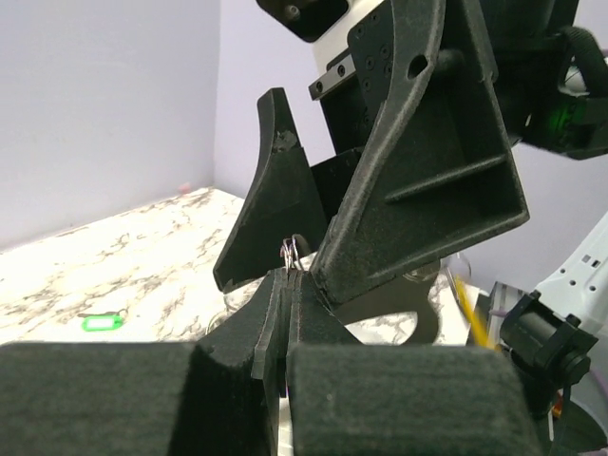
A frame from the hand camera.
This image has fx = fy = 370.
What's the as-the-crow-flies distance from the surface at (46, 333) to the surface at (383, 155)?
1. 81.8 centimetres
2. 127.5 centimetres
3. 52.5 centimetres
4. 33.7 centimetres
3. 52.5 centimetres
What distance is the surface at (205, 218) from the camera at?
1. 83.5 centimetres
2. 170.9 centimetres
1. 83.5 centimetres
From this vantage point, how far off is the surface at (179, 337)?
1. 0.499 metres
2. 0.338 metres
1. 0.499 metres
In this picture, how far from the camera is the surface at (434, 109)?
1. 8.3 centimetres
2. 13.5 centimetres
2. 13.5 centimetres
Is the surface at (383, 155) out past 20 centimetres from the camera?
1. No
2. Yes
1. No
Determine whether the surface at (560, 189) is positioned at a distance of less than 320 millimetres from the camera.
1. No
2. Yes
1. No
